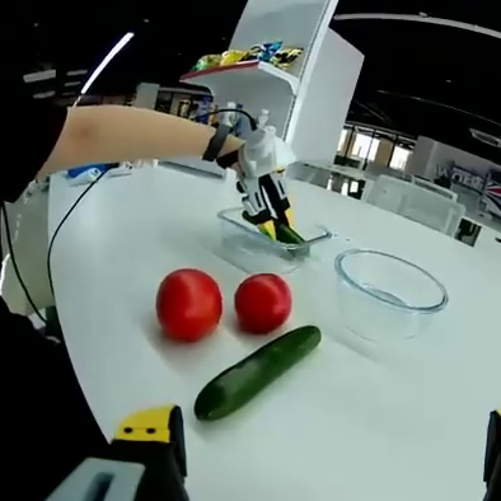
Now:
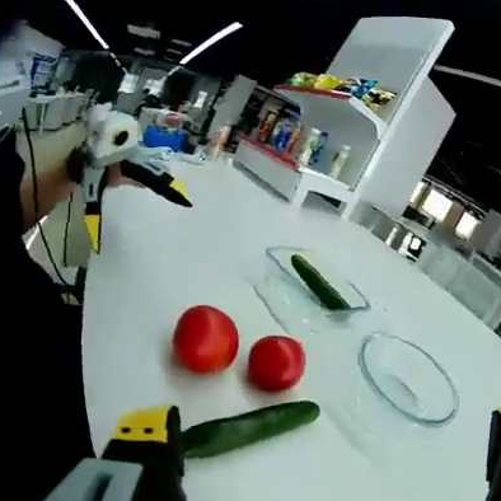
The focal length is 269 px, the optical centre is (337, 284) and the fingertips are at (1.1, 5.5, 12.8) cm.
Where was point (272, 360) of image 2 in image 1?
[260, 298]
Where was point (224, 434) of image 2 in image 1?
[237, 384]
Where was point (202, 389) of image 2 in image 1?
[200, 351]
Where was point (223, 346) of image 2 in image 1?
[208, 303]
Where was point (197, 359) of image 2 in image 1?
[187, 322]
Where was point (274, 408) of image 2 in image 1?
[276, 343]
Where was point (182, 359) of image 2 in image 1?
[171, 327]
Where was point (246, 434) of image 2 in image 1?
[258, 376]
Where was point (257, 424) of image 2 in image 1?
[266, 362]
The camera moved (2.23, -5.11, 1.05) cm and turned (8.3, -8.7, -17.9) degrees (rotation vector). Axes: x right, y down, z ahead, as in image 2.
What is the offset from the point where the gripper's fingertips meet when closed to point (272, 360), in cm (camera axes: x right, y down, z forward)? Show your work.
Match in image 1: (260, 298)
Lens distortion: too large to triangulate
Depth: about 27.6 cm
Right of the camera: about -7.0 cm
Down from the camera: about 8.2 cm
Offset = (right, down, depth) - fingertips = (-7.0, 8.2, 27.6) - (1.1, 5.5, 12.8) = (-8.1, 2.7, 14.8) cm
If I closed now, would that point be between the fingertips? no
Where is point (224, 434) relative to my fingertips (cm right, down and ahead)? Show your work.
Match in image 1: (237, 384)
Lens distortion: too large to triangulate
Depth: about 19.2 cm
Right of the camera: about -9.8 cm
Down from the camera: about 13.0 cm
Offset = (right, down, depth) - fingertips = (-9.8, 13.0, 19.2) - (1.1, 5.5, 12.8) = (-10.9, 7.5, 6.4) cm
If I closed now, would that point be between the fingertips? no
